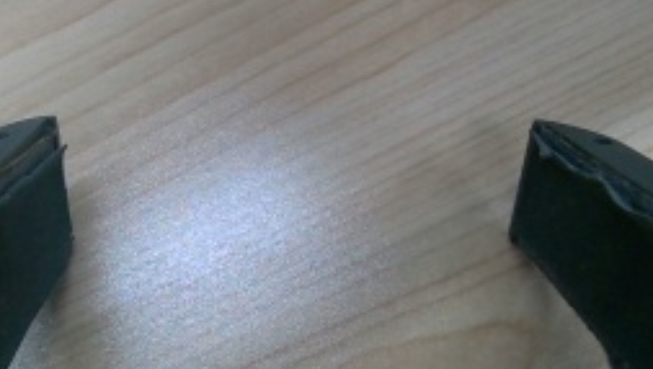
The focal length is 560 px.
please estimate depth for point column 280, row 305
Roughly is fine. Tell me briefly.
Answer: Looks like 4 inches.
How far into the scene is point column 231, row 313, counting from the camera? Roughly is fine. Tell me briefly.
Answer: Roughly 4 inches from the viewpoint.
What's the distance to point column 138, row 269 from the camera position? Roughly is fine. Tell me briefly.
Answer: That's 4 inches.
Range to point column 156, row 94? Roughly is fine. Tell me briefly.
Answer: Maybe 4 inches.
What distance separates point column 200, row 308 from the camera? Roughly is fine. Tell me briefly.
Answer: I'd estimate 4 inches.
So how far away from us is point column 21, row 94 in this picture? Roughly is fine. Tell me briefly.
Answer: The camera is 4 inches from point column 21, row 94.
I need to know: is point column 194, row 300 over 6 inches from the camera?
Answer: no
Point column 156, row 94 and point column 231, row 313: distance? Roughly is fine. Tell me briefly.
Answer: About 2 inches.
